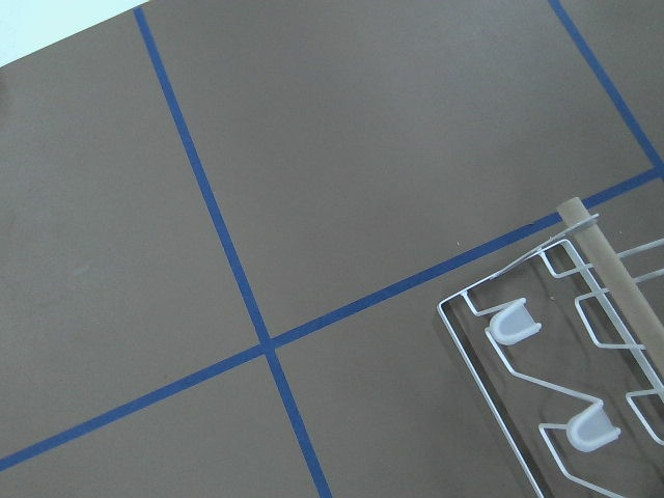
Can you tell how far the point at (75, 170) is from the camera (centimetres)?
Approximately 50.3 centimetres.
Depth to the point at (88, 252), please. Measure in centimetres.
Roughly 48.2 centimetres.
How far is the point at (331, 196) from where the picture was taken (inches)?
Depth: 18.6 inches.
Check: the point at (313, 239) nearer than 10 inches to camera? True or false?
false
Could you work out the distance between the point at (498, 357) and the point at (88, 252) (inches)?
They're about 15.9 inches apart.
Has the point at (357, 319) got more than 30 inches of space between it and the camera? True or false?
false
